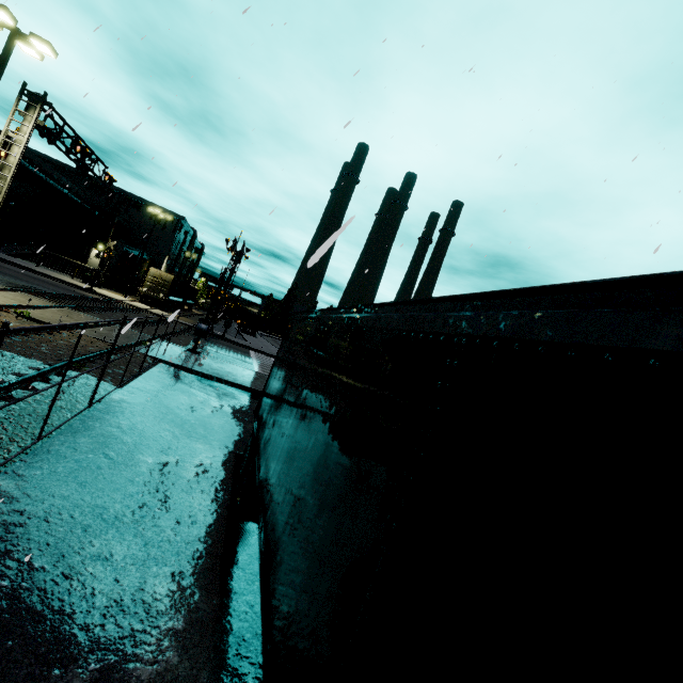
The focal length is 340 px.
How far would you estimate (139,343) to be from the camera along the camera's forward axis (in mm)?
15336

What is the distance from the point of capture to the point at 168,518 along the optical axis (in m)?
5.50

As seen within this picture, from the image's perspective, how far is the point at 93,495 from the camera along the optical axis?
5023mm

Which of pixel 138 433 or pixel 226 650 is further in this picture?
pixel 138 433

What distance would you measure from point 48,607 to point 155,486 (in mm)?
2902

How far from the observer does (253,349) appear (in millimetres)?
35594

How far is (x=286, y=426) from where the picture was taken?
4734 mm

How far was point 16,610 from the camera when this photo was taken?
10.4ft

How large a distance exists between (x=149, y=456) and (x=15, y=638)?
13.6 feet

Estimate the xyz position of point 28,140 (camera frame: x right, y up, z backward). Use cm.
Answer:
(-1386, 890, -1511)

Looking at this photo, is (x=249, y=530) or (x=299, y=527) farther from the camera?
(x=249, y=530)

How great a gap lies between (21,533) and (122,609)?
4.68 ft

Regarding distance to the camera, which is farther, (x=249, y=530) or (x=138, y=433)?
(x=138, y=433)

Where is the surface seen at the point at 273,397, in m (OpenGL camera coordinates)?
(-1.35, -1.11, -6.79)

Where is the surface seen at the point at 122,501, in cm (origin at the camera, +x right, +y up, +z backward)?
(-342, -249, -533)

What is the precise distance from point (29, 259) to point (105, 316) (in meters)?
26.3

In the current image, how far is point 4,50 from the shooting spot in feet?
41.3

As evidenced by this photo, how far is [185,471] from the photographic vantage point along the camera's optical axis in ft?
23.4

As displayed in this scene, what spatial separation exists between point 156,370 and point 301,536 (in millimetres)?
12075

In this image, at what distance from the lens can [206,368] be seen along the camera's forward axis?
1598 centimetres

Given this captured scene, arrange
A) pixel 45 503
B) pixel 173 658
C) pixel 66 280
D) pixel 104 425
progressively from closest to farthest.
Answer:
pixel 173 658 → pixel 45 503 → pixel 104 425 → pixel 66 280

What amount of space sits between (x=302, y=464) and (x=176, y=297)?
47207 millimetres

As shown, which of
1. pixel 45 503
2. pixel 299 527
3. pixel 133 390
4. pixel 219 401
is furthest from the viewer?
pixel 219 401
